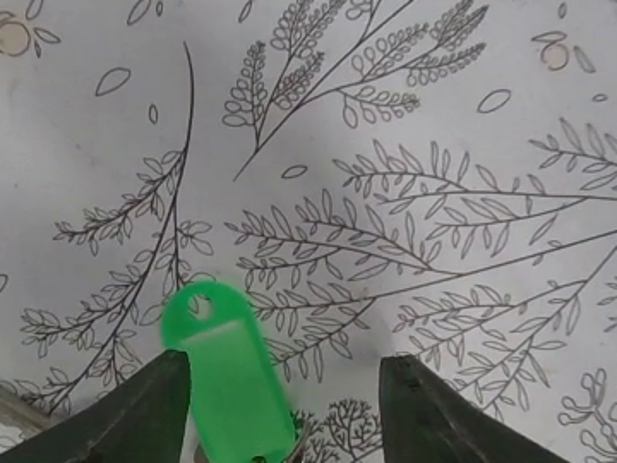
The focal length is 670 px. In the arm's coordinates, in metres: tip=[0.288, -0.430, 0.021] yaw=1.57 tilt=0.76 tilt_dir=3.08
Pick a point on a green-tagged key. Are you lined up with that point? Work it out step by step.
Green-tagged key: at (237, 396)
Spot straight below the gripper: (279, 364)
Offset right in the picture ~ -0.010 m
Offset up in the picture ~ -0.007 m
Picture right, in the arm's axes = (cos(yaw), sin(yaw)) = (cos(1.57), sin(1.57)) = (0.001, 1.000)
Picture up, in the arm's axes = (-sin(yaw), cos(yaw)) = (-1.000, 0.001)
Move = offset right * picture right + offset up * picture up = -0.010 * (0.001, 1.000) + (-0.007) * (-1.000, 0.001) = (0.007, -0.010) m
Goal = tip + move = (0.288, -0.430) + (0.007, -0.010) = (0.295, -0.440) m
Length of the move = sqrt(0.007**2 + (-0.010)**2) = 0.012 m
Lined up (within 0.02 m)? 0.012 < 0.02, so yes
